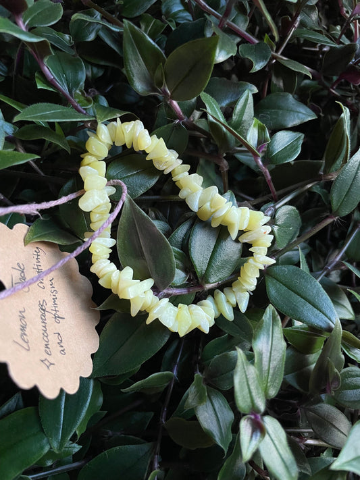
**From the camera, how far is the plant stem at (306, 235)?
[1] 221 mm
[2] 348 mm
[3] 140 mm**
[1]

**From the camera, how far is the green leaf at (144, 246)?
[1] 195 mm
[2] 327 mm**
[1]

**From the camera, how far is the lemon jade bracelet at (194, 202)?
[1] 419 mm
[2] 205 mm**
[2]

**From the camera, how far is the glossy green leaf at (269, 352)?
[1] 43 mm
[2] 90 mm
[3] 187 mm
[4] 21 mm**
[3]

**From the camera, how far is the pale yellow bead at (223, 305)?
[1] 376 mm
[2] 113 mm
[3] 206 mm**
[3]

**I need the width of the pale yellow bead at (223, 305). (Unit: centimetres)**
0.4 cm.

